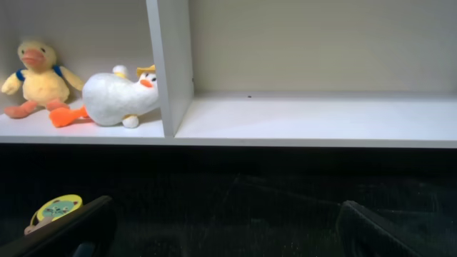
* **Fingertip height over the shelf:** 89mm
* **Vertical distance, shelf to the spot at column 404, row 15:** 137mm
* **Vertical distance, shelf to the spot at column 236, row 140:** 0mm
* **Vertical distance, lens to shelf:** 165mm
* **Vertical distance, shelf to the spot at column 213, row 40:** 97mm
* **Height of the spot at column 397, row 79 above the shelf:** 26mm
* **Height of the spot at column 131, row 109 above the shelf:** 26mm
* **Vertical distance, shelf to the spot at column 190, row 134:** 0mm
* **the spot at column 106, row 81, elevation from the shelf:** 64mm
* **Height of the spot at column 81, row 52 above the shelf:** 80mm
